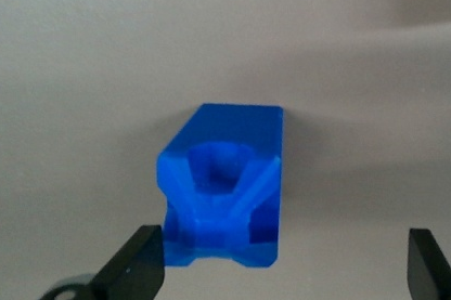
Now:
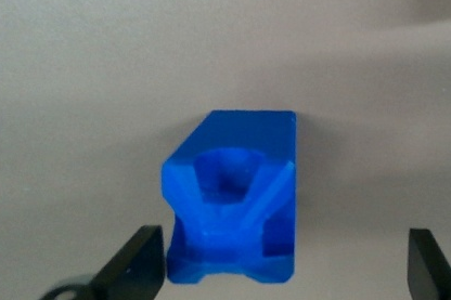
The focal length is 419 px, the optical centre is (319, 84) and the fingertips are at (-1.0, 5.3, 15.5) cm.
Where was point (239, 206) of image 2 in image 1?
[229, 197]
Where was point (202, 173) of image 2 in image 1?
[195, 166]
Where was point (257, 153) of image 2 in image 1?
[246, 147]
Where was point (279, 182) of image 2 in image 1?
[266, 175]
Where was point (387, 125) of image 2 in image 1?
[370, 121]
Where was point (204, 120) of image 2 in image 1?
[195, 113]
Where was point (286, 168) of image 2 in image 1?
[273, 162]
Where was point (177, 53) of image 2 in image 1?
[170, 48]
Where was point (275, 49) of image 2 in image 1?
[265, 46]
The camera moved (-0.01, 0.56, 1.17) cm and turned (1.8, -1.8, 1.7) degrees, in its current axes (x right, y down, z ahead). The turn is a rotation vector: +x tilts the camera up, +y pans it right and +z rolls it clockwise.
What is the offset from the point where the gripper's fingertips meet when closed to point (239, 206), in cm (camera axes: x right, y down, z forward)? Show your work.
In image 1: (229, 197)
Lens distortion: small
Without the rotation = (229, 197) rotated by (-1.8, 1.8, -1.7) degrees = (246, 213)
Parallax in x = 246 - 239 = 7 px, too small to triangulate
Depth by eye ≈ 13.3 cm
Right of the camera = (x - centre x) × depth / focal length = (239 - 319) × 13.3 / 419 = -2.5 cm
Down from the camera = (y - centre y) × depth / focal length = (206 - 84) × 13.3 / 419 = 3.9 cm
Offset = (right, down, depth) - fingertips = (-2.5, 3.9, 13.3) - (-1.0, 5.3, 15.5) = (-1.5, -1.4, -2.2) cm
Between the fingers? maybe
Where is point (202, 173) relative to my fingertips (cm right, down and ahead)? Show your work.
In image 1: (195, 166)
Lens distortion: small
Without the rotation = (195, 166) rotated by (-1.8, 1.8, -1.7) degrees = (211, 182)
Parallax in x = 211 - 202 = 9 px, too small to triangulate
Depth by eye ≈ 14.1 cm
Right of the camera = (x - centre x) × depth / focal length = (202 - 319) × 14.1 / 419 = -3.9 cm
Down from the camera = (y - centre y) × depth / focal length = (173 - 84) × 14.1 / 419 = 3.0 cm
Offset = (right, down, depth) - fingertips = (-3.9, 3.0, 14.1) - (-1.0, 5.3, 15.5) = (-2.9, -2.3, -1.4) cm
Between the fingers? no
